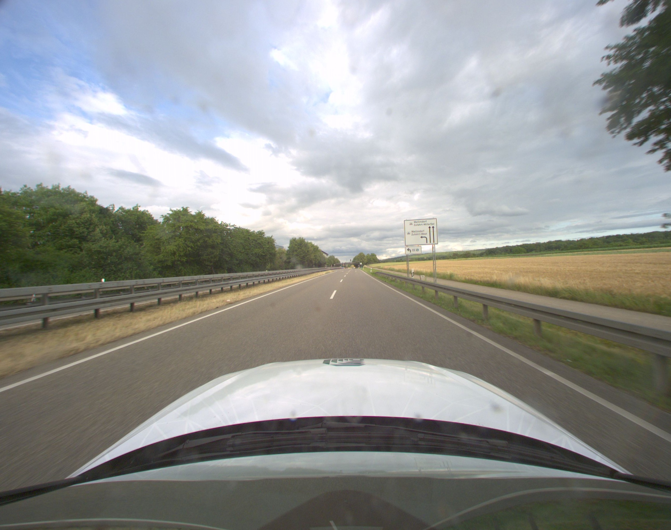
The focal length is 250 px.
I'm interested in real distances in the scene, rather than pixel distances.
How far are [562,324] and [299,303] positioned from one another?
791 cm

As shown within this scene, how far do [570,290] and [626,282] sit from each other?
301cm

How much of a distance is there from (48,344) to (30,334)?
83.7 inches

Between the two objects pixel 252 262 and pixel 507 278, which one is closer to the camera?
pixel 507 278

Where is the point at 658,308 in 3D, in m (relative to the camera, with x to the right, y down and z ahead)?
(13.15, 1.82, 10.38)

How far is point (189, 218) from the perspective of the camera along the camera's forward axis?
30.2m

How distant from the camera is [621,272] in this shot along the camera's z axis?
67.4ft

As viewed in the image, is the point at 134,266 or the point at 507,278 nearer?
the point at 507,278

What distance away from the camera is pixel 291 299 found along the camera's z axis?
11558 millimetres

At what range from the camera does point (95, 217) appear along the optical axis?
30959 mm

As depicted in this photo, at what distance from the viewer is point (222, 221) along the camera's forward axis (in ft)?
134

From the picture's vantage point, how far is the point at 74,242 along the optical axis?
28.6 meters

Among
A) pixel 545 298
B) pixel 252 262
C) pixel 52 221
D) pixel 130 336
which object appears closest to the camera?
pixel 130 336

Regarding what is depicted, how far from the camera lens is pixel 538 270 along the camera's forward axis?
28309 mm

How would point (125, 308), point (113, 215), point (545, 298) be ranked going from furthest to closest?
1. point (113, 215)
2. point (545, 298)
3. point (125, 308)

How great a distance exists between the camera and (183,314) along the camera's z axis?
25.6ft

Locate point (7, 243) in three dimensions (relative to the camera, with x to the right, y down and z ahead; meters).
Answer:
(-20.02, -1.16, 15.12)

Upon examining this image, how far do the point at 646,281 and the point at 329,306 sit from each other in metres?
18.7

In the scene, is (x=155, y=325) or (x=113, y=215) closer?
(x=155, y=325)

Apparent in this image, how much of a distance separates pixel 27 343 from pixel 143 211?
4965 cm

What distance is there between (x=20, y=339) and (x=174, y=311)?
319cm

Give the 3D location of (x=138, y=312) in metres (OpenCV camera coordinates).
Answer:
(-7.41, 1.77, 9.24)

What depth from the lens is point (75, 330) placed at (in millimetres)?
6506
